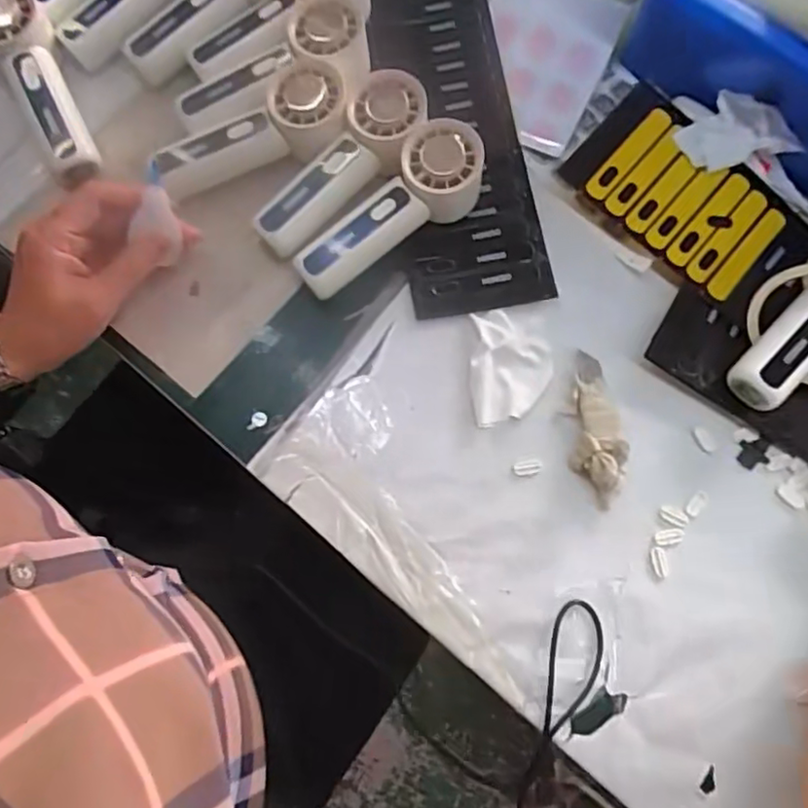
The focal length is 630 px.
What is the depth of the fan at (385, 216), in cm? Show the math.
Edges: (474, 129), (317, 298)
Physical size ≈ 17.0 cm
Size in pixels = √((474 − 317)² + (298 − 129)²) = 231 px
Distance from the camera = focal length × physical size ÷ size in pixels = 630 × 17.0 ÷ 231 = 46.4 cm
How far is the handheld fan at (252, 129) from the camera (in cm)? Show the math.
Edges: (170, 196), (343, 83)
Physical size ≈ 15.5 cm
Size in pixels = √((343 − 170)² + (196 − 83)²) = 207 px
Distance from the camera = focal length × physical size ÷ size in pixels = 630 × 15.5 ÷ 207 = 47.2 cm
